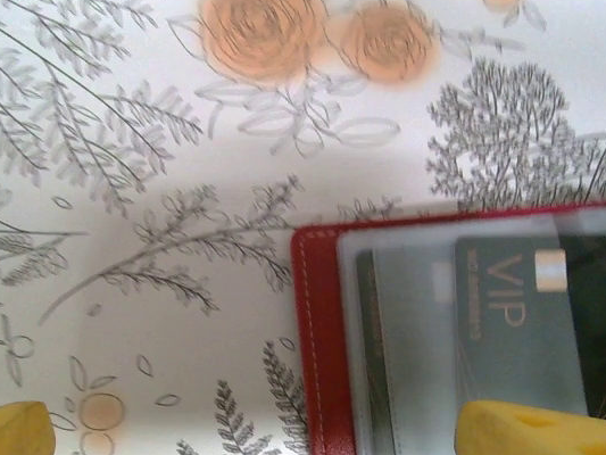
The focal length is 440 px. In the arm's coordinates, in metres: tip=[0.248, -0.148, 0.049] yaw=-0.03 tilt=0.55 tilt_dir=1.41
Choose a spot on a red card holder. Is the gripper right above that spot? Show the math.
Red card holder: at (315, 258)
Spot straight below the gripper: (259, 384)
Offset right in the image ≈ 0.018 m
Offset up in the image ≈ 0.038 m
Image right, in the arm's axes = (cos(yaw), sin(yaw)) = (cos(-0.03), sin(-0.03)) = (1.000, -0.030)
Image up, in the arm's axes = (-sin(yaw), cos(yaw)) = (0.030, 1.000)
Move = offset right × image right + offset up × image up = 0.018 × (1.000, -0.030) + 0.038 × (0.030, 1.000) = (0.019, 0.037) m
Target = tip + move = (0.248, -0.148) + (0.019, 0.037) = (0.267, -0.111) m
Distance to move = √(0.019² + 0.037²) = 0.042 m
Lined up (within 0.02 m)? 0.042 ≥ 0.02, so no
